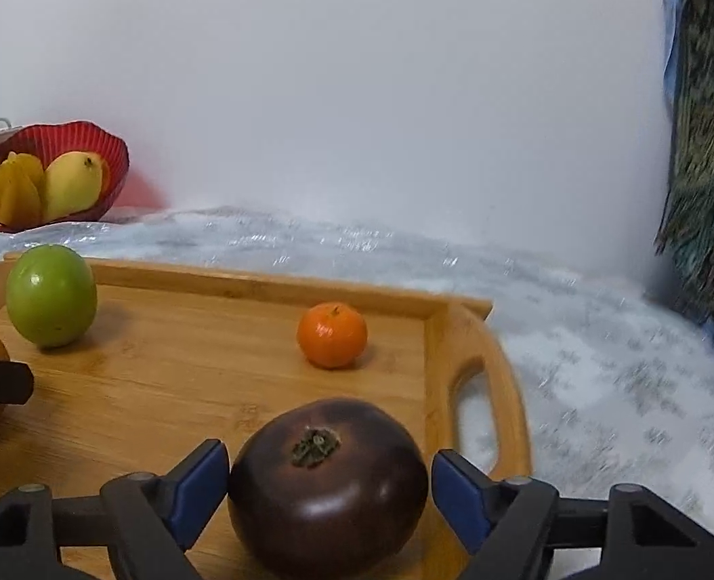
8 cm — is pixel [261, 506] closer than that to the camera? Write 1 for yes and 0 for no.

0

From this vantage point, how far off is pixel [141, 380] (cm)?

25 cm

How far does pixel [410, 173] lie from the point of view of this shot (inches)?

25 in

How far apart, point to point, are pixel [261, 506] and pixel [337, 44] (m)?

0.60 m

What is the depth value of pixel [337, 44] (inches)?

23 in

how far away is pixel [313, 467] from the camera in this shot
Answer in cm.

12 cm

